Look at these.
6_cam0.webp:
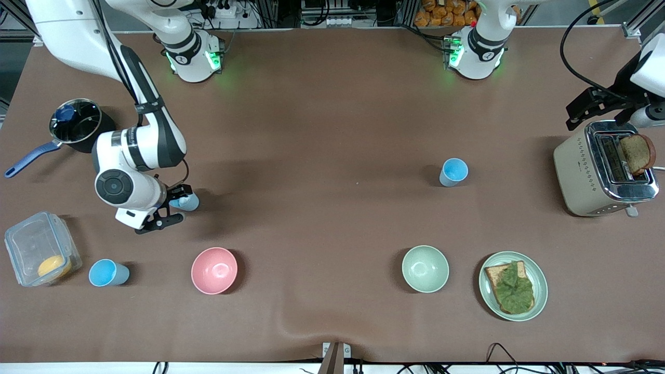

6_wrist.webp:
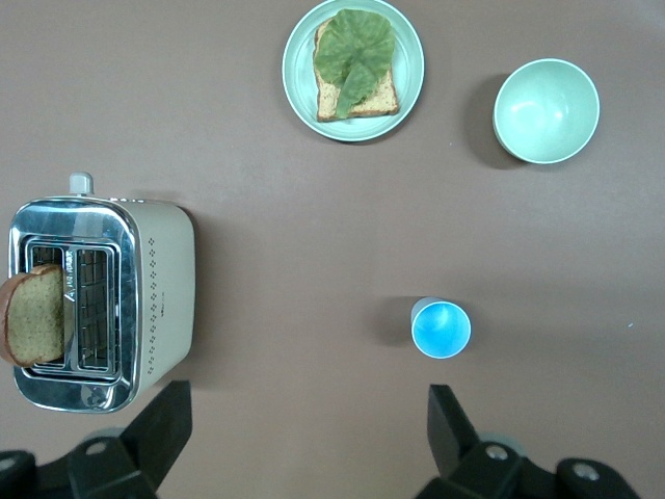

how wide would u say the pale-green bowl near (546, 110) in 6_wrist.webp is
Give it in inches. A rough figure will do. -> About 5 inches.
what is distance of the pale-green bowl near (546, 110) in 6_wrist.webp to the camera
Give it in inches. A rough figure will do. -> The pale-green bowl near (546, 110) in 6_wrist.webp sits about 22 inches away.
